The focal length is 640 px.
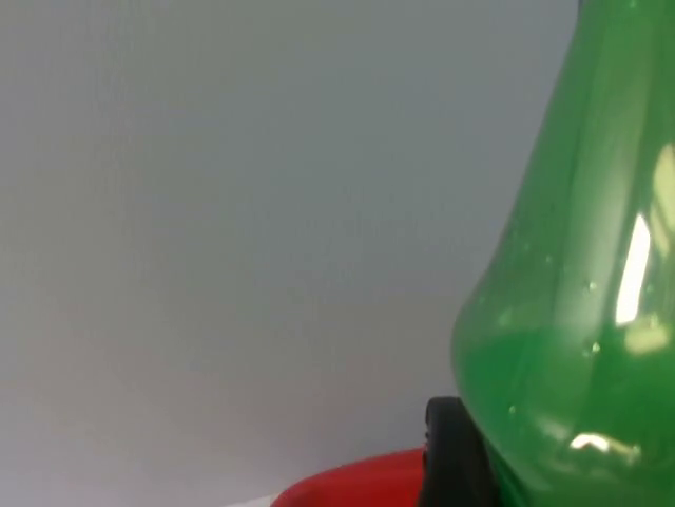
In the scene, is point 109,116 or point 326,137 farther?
point 326,137

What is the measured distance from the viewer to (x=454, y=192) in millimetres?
270

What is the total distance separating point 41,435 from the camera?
0.252 metres

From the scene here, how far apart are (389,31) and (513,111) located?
64mm

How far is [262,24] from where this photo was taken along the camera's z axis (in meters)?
0.220

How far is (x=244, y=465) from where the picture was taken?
11.39 inches

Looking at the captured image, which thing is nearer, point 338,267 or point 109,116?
point 109,116

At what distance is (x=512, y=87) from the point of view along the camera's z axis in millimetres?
260

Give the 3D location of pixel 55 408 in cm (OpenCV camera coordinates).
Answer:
(-11.0, 5.5, 25.0)

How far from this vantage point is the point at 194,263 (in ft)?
0.805

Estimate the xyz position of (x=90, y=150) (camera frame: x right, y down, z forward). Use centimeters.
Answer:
(-8.4, -3.8, 21.8)

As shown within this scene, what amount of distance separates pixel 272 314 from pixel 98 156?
9.0cm

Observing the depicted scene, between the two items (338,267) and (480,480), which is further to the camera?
(338,267)

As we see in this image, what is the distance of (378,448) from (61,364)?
0.148 m

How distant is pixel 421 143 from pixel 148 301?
4.81 inches

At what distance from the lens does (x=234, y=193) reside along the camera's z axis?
240 millimetres

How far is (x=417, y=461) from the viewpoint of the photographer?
0.279m
